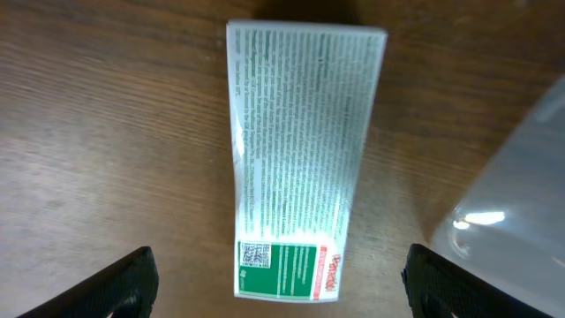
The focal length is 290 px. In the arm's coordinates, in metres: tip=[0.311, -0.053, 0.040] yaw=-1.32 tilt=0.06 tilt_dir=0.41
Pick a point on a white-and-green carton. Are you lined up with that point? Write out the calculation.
White-and-green carton: pixel (305, 65)
Where the gripper would land: (282, 221)
Offset right in the image: about 0.007 m
Offset up in the image: about 0.060 m
Image right, in the arm's axes = (cos(yaw), sin(yaw)) = (cos(-1.32), sin(-1.32)) = (0.248, -0.969)
Image up, in the arm's axes = (-sin(yaw), cos(yaw)) = (0.969, 0.248)
Move = offset right * image right + offset up * image up = 0.007 * (0.248, -0.969) + 0.060 * (0.969, 0.248) = (0.060, 0.008) m
New position = tip + move = (0.311, -0.053) + (0.060, 0.008) = (0.371, -0.045) m
Distance to move = sqrt(0.060^2 + 0.008^2) = 0.061 m
Lined up (within 0.02 m)? 0.061 >= 0.02, so no
